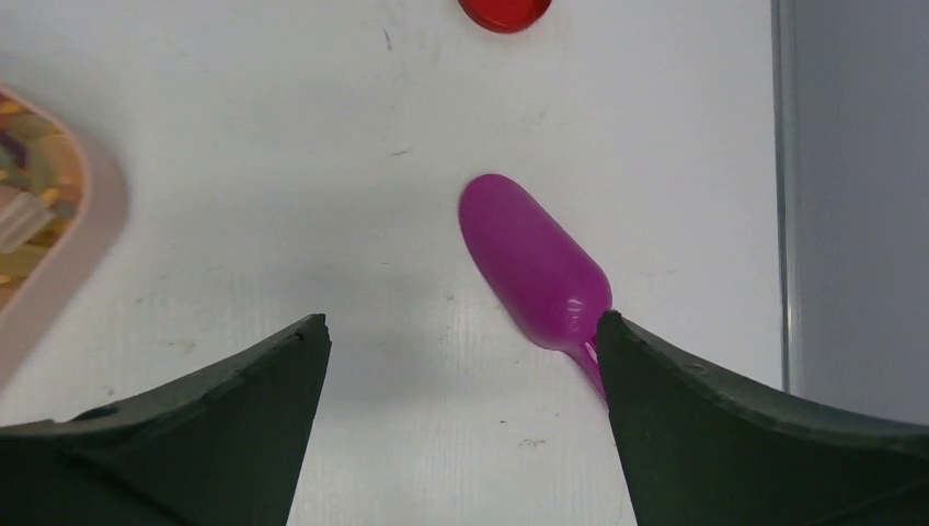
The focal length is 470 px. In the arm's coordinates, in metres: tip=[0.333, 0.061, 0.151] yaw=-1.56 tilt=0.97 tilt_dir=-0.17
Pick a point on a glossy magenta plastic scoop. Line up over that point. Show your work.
Glossy magenta plastic scoop: at (550, 284)
Where the gripper would land: (406, 311)
Error right in the picture ≈ 0.078 m
Error up in the picture ≈ 0.015 m
Picture right, in the arm's axes = (cos(yaw), sin(yaw)) = (cos(-1.56), sin(-1.56)) = (0.011, -1.000)
Picture up, in the arm's axes = (-sin(yaw), cos(yaw)) = (1.000, 0.011)
Move = error right * picture right + error up * picture up = 0.078 * (0.011, -1.000) + 0.015 * (1.000, 0.011) = (0.016, -0.078) m
New position = tip + move = (0.333, 0.061) + (0.016, -0.078) = (0.349, -0.017) m
Length of the move = sqrt(0.016^2 + (-0.078)^2) = 0.080 m
Lined up to begin with (within 0.02 m)? 0.080 >= 0.02, so no
